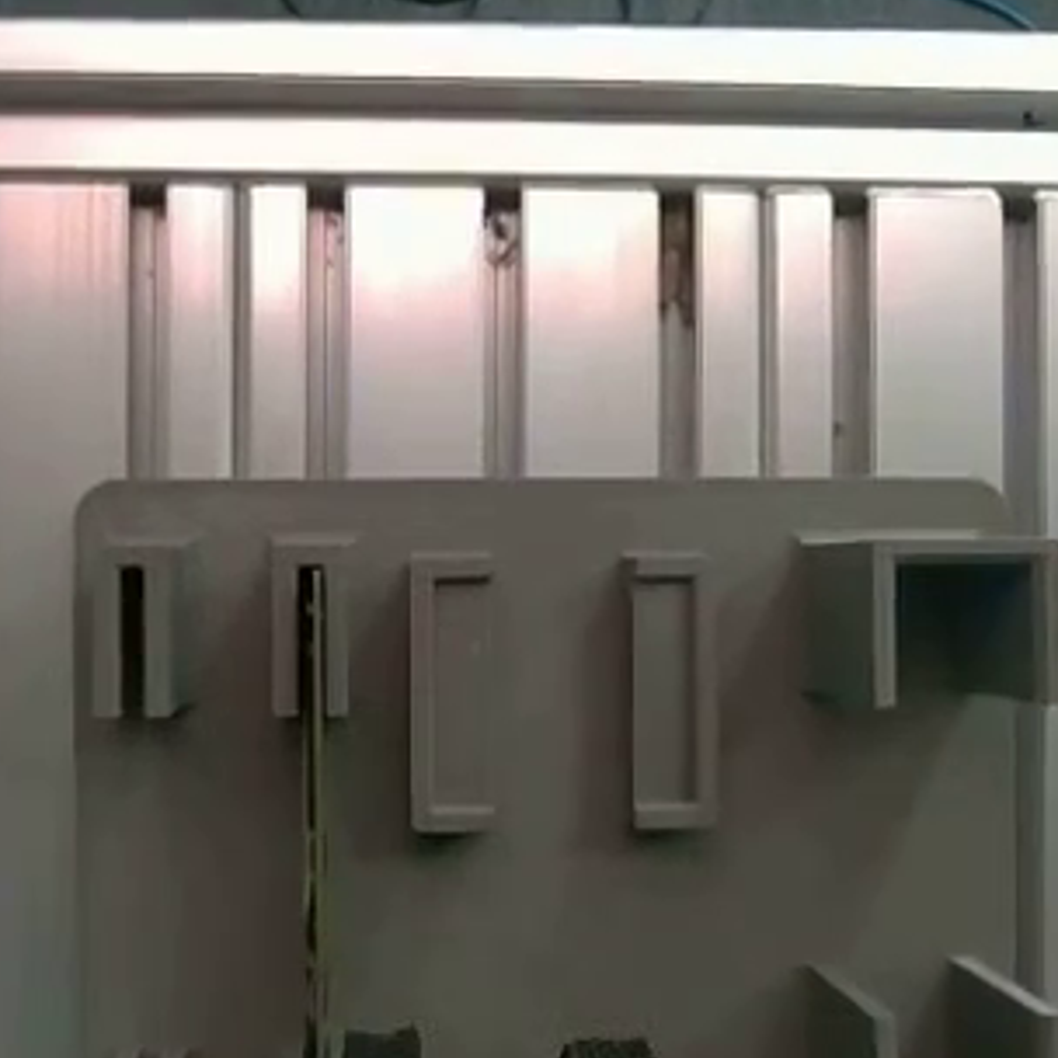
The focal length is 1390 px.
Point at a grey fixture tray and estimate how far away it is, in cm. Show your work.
Pixel: (676, 767)
Edge pixels: (86, 928), (1019, 921)
Apparent span = sqrt((1019 - 86)^2 + (928 - 921)^2) = 933 px
True span: about 20.6 cm
Depth = focal length * true span / apparent span = 1390 * 20.6 / 933 = 30.7 cm
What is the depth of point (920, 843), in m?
0.304
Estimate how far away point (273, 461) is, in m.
0.307
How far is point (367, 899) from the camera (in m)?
0.300
